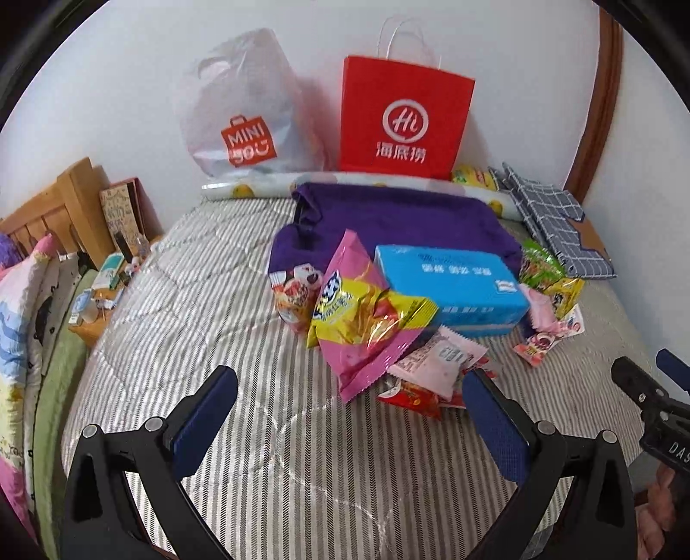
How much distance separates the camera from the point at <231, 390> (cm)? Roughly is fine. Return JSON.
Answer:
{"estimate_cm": 10}
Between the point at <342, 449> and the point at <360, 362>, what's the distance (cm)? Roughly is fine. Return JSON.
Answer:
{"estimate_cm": 7}
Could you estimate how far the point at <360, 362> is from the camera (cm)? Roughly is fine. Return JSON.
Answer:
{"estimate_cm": 19}
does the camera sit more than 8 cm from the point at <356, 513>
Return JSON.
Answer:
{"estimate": true}
